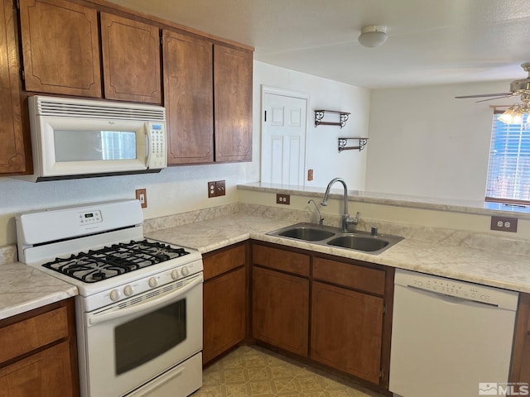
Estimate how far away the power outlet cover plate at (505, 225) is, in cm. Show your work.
Edge pixels: (490, 223), (517, 225)
Real size ≈ 15.5 cm
Apparent size = √((517 − 490)² + (225 − 223)²) = 27 px
Focal length ≈ 380 px
Distance = focal length × real size ÷ apparent size = 380 × 15.5 ÷ 27 = 218.1 cm
